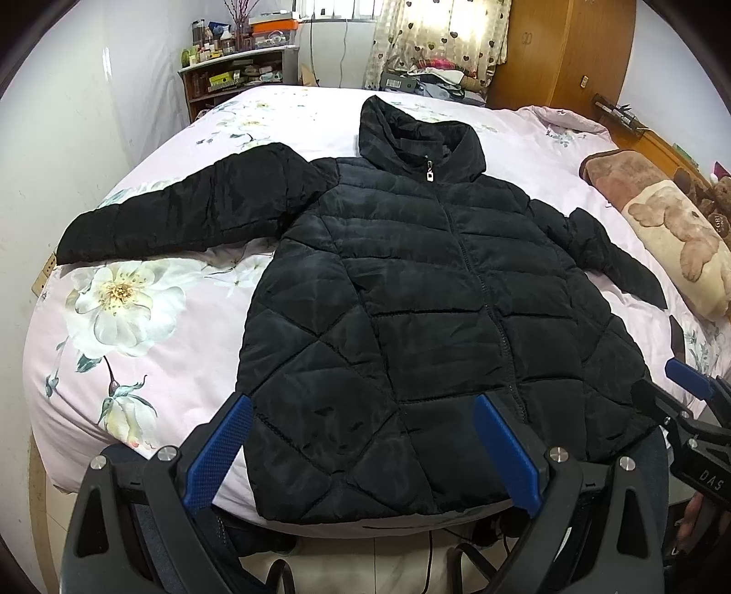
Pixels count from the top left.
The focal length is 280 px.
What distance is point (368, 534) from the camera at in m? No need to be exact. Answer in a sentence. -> In this image, the depth of point (368, 534) is roughly 0.23 meters.
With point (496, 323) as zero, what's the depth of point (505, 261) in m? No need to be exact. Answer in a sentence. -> Relative to point (496, 323), point (505, 261) is further back by 0.06 meters.
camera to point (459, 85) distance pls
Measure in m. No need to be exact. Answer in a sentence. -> Looking through the camera, point (459, 85) is about 1.28 meters away.
